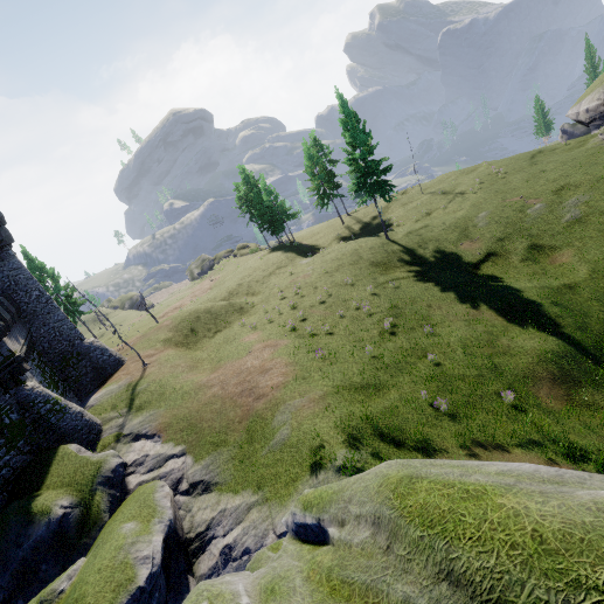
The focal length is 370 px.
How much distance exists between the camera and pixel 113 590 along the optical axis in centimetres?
1207

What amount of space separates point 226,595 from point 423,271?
3064 centimetres

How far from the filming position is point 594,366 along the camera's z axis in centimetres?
1892

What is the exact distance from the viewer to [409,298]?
28.1m

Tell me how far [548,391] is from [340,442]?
36.5 feet

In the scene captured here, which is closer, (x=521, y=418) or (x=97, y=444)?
(x=521, y=418)

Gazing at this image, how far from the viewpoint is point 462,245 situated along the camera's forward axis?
3336 cm

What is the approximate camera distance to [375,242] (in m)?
39.5

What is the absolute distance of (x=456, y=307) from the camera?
26.0m

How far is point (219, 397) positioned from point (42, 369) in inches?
586

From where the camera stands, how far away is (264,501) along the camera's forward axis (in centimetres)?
1503

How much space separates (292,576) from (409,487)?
6.21ft

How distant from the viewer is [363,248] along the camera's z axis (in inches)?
1541

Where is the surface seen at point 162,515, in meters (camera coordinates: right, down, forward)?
(-5.69, 8.81, 16.07)

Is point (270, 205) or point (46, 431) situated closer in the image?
point (46, 431)

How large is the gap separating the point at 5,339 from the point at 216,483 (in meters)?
15.5

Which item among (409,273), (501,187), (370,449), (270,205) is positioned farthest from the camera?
(270,205)

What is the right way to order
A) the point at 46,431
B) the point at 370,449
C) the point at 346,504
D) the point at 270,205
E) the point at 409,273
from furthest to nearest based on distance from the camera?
the point at 270,205
the point at 409,273
the point at 46,431
the point at 370,449
the point at 346,504

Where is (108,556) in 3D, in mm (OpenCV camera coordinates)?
(-6542, 8635, 13357)

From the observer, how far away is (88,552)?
17.7 meters

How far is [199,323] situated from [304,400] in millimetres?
20349

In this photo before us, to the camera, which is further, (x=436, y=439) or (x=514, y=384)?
(x=514, y=384)

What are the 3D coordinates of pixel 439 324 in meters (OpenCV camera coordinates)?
(9.33, 1.47, 24.74)
